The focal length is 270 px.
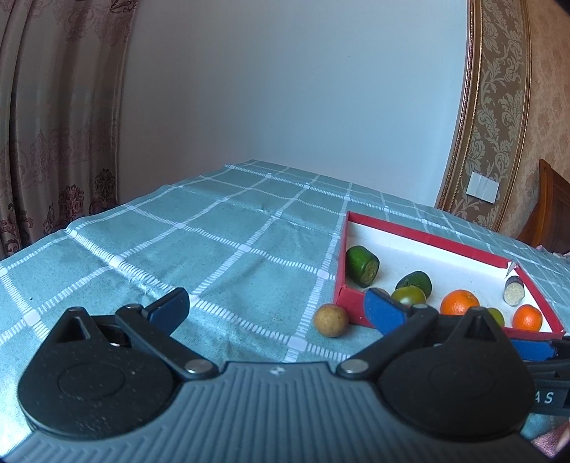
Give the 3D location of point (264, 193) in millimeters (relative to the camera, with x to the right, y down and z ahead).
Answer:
(-23, -61, 492)

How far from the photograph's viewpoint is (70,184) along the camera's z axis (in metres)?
0.695

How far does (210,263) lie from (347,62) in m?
0.828

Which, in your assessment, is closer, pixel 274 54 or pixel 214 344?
pixel 214 344

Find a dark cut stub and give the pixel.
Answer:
[513,290]

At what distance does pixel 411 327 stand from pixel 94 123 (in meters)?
1.065

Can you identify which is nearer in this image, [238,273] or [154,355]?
[154,355]

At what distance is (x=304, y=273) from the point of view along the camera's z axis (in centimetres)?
27.1

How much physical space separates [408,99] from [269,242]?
2.585 feet

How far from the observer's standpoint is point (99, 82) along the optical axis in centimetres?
69.1

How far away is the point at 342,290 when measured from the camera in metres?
0.201

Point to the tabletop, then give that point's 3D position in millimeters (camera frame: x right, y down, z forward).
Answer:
(214, 242), at (-71, 18, 295)

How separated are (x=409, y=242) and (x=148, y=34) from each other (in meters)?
1.059

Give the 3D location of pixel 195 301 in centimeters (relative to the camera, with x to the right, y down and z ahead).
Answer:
(-6.6, 6.1, 20.1)

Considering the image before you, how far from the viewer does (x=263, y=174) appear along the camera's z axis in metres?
0.601

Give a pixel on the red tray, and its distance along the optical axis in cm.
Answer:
[420, 235], 35.0 cm

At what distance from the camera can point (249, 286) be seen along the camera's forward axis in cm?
23.7

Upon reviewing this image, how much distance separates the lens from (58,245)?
0.707 ft

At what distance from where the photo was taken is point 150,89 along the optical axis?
80.2 centimetres

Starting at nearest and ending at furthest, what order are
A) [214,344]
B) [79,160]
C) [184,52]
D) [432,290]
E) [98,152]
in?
[214,344]
[432,290]
[79,160]
[184,52]
[98,152]
